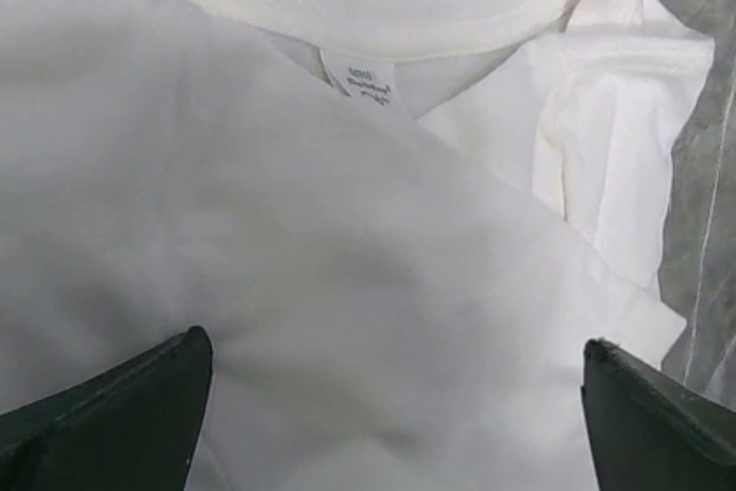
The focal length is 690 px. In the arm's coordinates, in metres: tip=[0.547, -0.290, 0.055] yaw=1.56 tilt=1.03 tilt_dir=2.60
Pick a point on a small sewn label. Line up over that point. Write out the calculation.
Small sewn label: at (365, 81)
Where the gripper would land: (319, 335)
Offset right in the image ≈ 0.011 m
Offset up in the image ≈ 0.063 m
Image right, in the arm's axes = (cos(yaw), sin(yaw)) = (cos(1.56), sin(1.56)) = (0.011, 1.000)
Image up, in the arm's axes = (-sin(yaw), cos(yaw)) = (-1.000, 0.011)
Move = offset right * image right + offset up * image up = 0.011 * (0.011, 1.000) + 0.063 * (-1.000, 0.011) = (-0.063, 0.012) m
New position = tip + move = (0.547, -0.290) + (-0.063, 0.012) = (0.484, -0.278) m
Length of the move = sqrt((-0.063)^2 + 0.012^2) = 0.064 m
Already lined up (within 0.02 m)? 0.064 >= 0.02, so no
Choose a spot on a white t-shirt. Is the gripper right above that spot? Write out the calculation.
White t-shirt: at (109, 165)
Where the gripper would land: (319, 335)
Offset right in the image ≈ -0.049 m
Offset up in the image ≈ 0.038 m
Image right, in the arm's axes = (cos(yaw), sin(yaw)) = (cos(1.56), sin(1.56)) = (0.011, 1.000)
Image up, in the arm's axes = (-sin(yaw), cos(yaw)) = (-1.000, 0.011)
Move = offset right * image right + offset up * image up = -0.049 * (0.011, 1.000) + 0.038 * (-1.000, 0.011) = (-0.039, -0.049) m
New position = tip + move = (0.547, -0.290) + (-0.039, -0.049) = (0.508, -0.339) m
Length of the move = sqrt((-0.039)^2 + (-0.049)^2) = 0.063 m
Lined up (within 0.02 m)? 0.063 >= 0.02, so no
